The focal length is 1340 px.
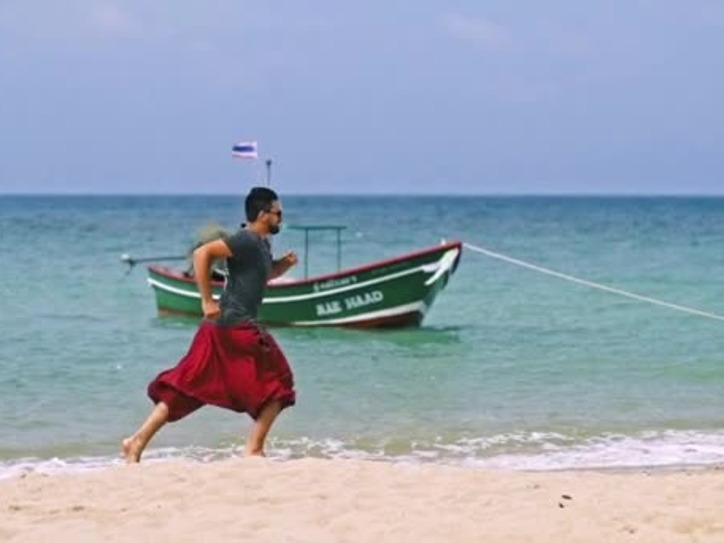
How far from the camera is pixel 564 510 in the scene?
617 centimetres

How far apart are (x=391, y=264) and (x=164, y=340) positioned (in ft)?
10.7

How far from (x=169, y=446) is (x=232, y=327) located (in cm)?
318

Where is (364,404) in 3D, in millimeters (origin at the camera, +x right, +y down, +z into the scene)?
(22, 1212, 12238)

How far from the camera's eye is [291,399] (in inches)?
288

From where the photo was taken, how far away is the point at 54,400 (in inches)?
483

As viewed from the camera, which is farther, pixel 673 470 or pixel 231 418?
pixel 231 418

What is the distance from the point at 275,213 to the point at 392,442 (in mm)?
3717

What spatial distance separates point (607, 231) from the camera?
61.2 meters

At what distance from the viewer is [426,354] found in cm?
1632

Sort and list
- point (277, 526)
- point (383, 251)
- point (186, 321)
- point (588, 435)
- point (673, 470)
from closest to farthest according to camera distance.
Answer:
1. point (277, 526)
2. point (673, 470)
3. point (588, 435)
4. point (186, 321)
5. point (383, 251)

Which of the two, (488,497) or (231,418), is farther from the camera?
(231,418)

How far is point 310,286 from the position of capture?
18.8 meters

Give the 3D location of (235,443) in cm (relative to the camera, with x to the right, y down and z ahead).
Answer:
(-96, 132, 1022)

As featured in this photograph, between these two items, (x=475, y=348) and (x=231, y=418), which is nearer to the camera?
(x=231, y=418)

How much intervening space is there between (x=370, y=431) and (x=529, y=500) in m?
4.49

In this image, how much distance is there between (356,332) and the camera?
1857 cm

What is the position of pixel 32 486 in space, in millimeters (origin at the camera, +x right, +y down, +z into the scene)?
(-1692, 1105, 6840)

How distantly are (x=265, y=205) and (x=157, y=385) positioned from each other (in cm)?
114

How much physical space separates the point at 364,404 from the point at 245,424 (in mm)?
1658

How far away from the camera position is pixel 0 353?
16.1 meters

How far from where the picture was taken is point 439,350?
55.2 ft

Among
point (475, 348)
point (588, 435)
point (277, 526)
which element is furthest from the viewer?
point (475, 348)
